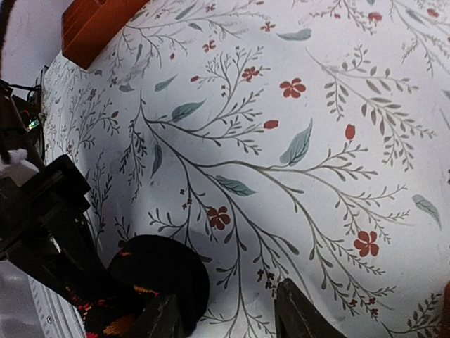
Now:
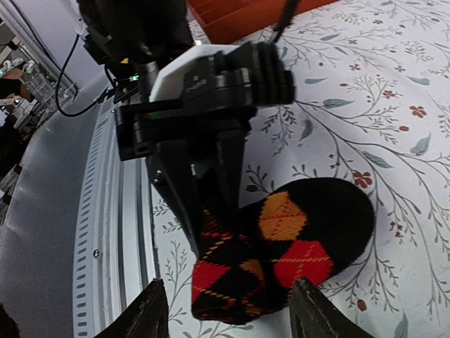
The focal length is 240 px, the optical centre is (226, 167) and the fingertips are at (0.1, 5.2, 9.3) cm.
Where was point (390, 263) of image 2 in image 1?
[263, 319]
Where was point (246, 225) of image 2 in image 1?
[110, 286]
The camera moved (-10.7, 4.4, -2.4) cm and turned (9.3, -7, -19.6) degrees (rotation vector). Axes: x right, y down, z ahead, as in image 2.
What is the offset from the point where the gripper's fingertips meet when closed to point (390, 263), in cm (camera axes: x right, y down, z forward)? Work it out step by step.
Match in image 1: (263, 319)
Lens distortion: too large to triangulate
Depth by eye ≈ 12.4 cm
Right of the camera ≈ 10.8 cm
Down from the camera ≈ 6.4 cm
From the fingertips = (right, down, depth) - fingertips = (10.8, 6.4, 12.4) - (0.1, 5.2, 9.3) = (10.7, 1.2, 3.1) cm
Between the fingers? no
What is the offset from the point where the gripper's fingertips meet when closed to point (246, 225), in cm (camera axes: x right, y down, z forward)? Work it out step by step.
Match in image 1: (110, 286)
Lens distortion: too large to triangulate
Depth by eye ≈ 17.0 cm
Right of the camera = (x - centre x) · depth / focal length = (246 - 226) · 17.0 / 240 = 1.4 cm
Down from the camera = (y - centre y) · depth / focal length = (225 - 167) · 17.0 / 240 = 4.1 cm
From the fingertips = (right, down, depth) - fingertips = (1.4, 4.1, 17.0) - (0.1, 5.2, 9.3) = (1.3, -1.1, 7.7) cm
Between the fingers? no
